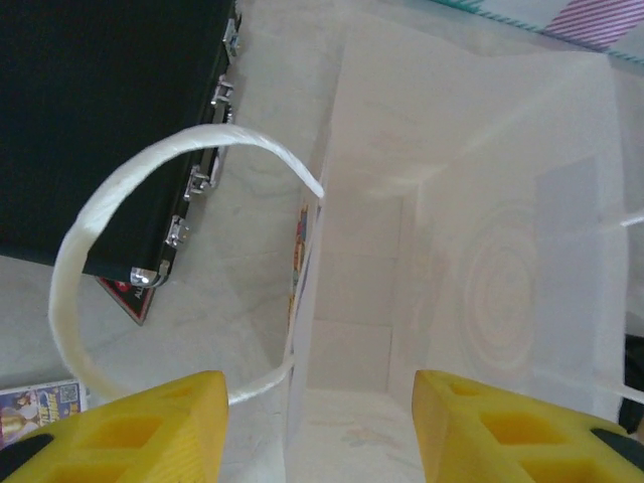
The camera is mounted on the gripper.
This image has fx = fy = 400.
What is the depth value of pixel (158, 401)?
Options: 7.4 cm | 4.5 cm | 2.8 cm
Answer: 7.4 cm
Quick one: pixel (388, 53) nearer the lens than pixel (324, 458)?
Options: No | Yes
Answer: Yes
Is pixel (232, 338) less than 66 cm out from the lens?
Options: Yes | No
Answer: Yes
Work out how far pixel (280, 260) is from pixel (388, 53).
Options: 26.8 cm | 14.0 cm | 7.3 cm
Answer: 26.8 cm
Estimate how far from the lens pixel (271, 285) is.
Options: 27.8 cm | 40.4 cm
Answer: 40.4 cm
